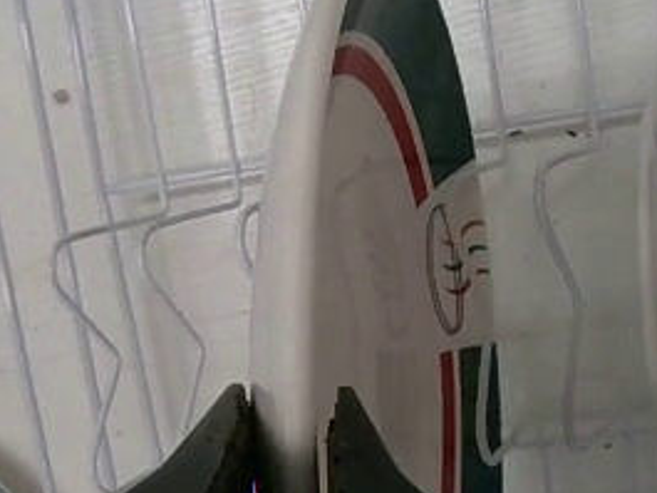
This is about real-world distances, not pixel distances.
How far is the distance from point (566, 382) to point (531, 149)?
0.084 m

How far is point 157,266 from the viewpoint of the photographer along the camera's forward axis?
1.237ft

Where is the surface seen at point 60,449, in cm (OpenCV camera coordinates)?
(-11.0, 8.3, 39.4)

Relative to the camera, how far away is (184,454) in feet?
0.366

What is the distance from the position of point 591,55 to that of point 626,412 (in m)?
0.128

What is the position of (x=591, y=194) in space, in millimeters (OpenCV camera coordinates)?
(93, -18, 343)

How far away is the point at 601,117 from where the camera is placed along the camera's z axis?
13.40 inches

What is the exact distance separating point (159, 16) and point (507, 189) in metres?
0.144

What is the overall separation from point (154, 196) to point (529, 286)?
14.5 cm

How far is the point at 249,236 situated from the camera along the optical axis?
0.370 m

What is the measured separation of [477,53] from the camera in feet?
1.134

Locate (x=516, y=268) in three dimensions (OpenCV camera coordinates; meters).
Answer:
(0.068, 0.008, 0.350)

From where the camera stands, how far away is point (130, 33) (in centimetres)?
36.9

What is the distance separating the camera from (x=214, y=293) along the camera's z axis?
374 mm

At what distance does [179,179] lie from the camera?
0.372 m

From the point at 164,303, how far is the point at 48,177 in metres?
0.067

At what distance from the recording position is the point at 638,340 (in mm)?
345

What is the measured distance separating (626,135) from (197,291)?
0.550 ft
